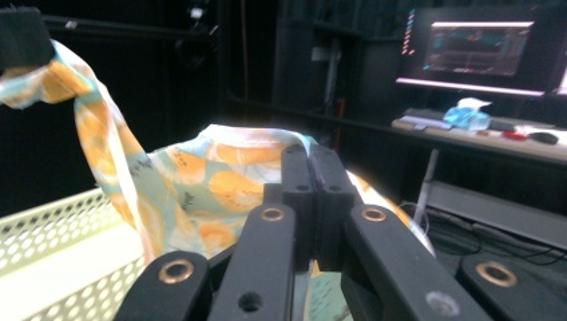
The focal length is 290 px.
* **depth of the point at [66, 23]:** 0.9 m
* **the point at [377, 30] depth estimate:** 1.8 m
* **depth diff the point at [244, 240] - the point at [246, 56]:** -1.5 m
